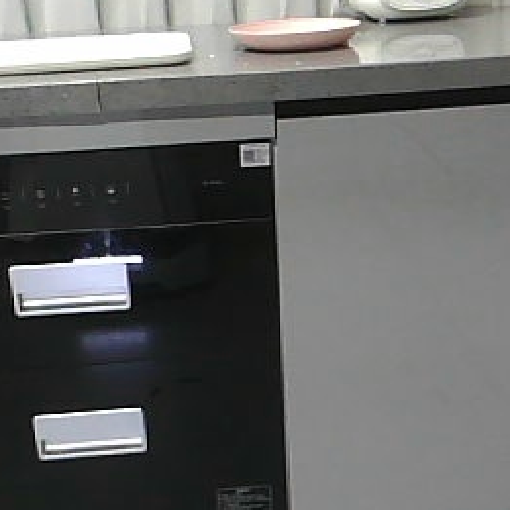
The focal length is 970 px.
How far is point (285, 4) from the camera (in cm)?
181.4
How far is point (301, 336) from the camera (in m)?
1.412
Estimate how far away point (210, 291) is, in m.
1.380
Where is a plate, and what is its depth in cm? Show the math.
Position in the image: (293, 30)
Edge pixels: (232, 34), (352, 34)
Apparent span = 352 - 232 = 120 px
Real span ≈ 17.2 cm
Distance = focal length × real span / apparent span = 970 × 17.2 / 120 = 139.0 cm
